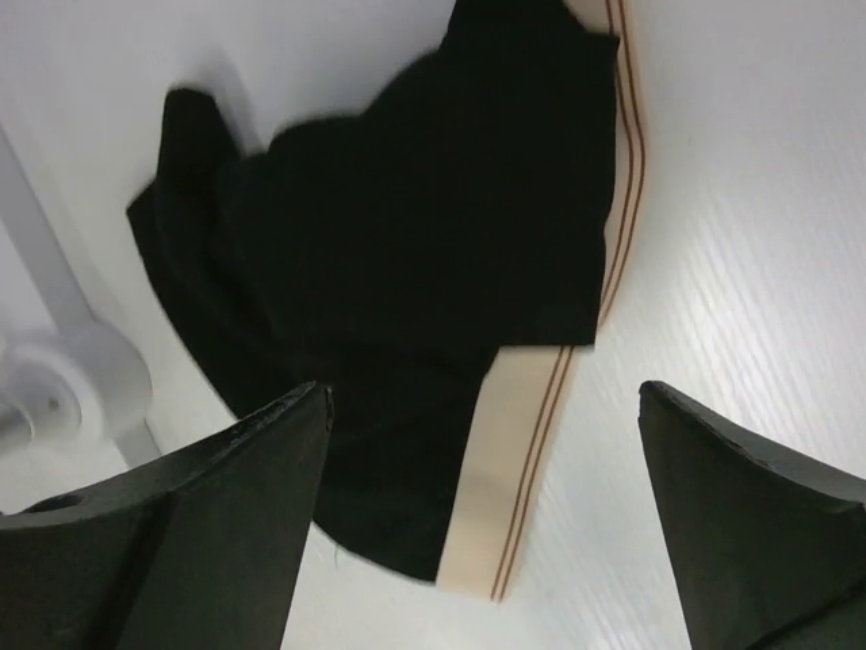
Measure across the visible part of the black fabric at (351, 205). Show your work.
True size ≈ 16.7 cm
Opposite edges: (178, 89), (558, 344)
Apparent size = √((558 − 178)² + (344 − 89)²) = 458 px
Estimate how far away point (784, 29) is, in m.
0.183
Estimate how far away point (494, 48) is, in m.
0.181
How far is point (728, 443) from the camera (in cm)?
9.9
